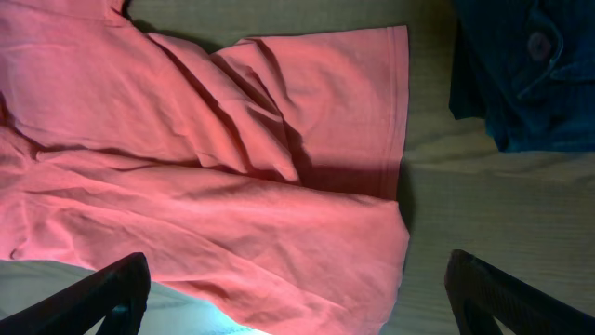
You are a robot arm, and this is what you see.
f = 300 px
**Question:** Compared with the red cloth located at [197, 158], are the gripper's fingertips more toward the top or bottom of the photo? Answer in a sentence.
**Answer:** The gripper's fingertips are nearer the bottom of the photo than the red cloth located at [197, 158].

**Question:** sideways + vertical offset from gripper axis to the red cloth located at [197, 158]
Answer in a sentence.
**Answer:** It's 11.0cm to the left and 6.0cm down in the gripper's frame.

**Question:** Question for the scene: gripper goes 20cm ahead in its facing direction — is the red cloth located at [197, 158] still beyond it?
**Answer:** yes

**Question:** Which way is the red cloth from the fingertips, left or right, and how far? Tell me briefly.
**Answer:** About 11.0cm to the left, I think.

